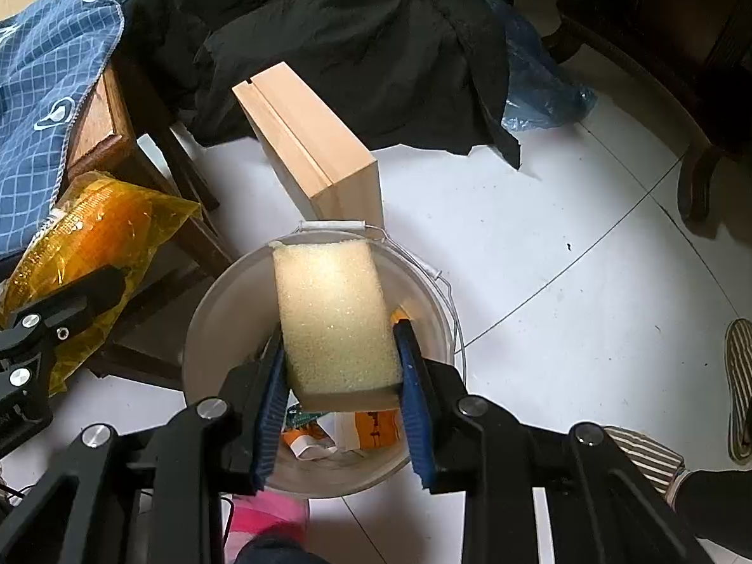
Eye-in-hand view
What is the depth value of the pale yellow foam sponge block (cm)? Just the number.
10.9
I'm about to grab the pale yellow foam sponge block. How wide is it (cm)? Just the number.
3.0
